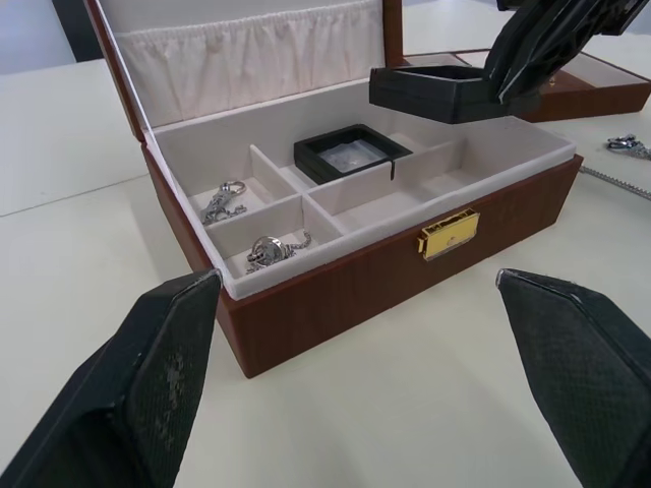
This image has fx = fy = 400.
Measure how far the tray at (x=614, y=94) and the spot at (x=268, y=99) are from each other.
roughly 33.7 cm

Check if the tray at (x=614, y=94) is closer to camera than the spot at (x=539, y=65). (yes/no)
no

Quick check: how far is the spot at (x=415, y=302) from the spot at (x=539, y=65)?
roughly 13.2 cm

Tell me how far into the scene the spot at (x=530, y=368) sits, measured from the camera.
roughly 8.6 cm

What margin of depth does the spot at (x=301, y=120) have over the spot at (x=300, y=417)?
roughly 14.7 cm

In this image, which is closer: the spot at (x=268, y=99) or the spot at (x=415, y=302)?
the spot at (x=415, y=302)

